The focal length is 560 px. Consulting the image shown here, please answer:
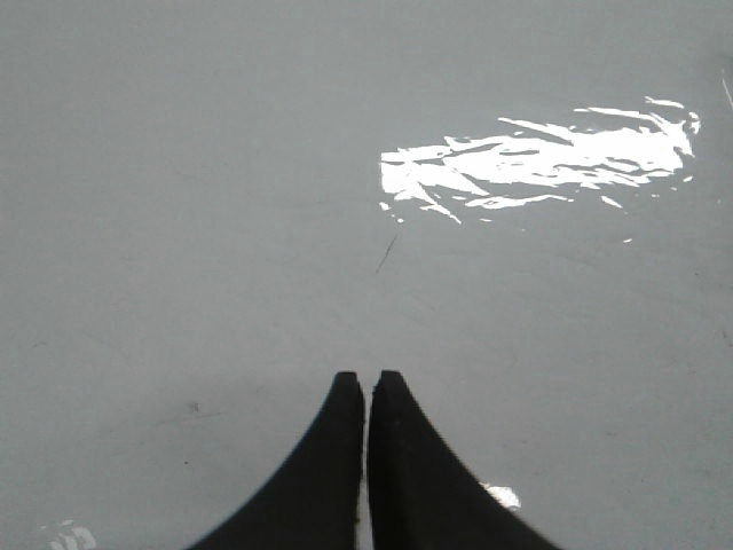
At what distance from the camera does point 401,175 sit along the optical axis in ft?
0.75

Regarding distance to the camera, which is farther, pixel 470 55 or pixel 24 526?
pixel 470 55

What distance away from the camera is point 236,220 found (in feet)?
0.74

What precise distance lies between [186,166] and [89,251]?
50mm

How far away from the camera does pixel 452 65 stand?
244 mm

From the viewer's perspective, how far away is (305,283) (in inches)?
8.45

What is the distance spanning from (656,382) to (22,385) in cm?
22.4

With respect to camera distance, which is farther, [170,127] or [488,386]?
[170,127]

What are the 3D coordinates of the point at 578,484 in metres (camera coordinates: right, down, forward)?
(0.068, 0.074, 0.182)

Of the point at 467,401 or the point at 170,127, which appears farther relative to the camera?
the point at 170,127

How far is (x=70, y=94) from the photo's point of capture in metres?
0.25

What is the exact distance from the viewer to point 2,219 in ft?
0.76

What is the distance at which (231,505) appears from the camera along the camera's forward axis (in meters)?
0.19

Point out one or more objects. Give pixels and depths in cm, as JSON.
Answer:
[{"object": "ragged glare", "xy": [538, 155], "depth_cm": 23.0}]

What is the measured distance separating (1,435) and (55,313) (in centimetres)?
4.5

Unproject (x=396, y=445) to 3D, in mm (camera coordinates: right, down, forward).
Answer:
(4, 29, 84)

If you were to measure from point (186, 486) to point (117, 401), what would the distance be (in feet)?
0.13

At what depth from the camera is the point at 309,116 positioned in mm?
240
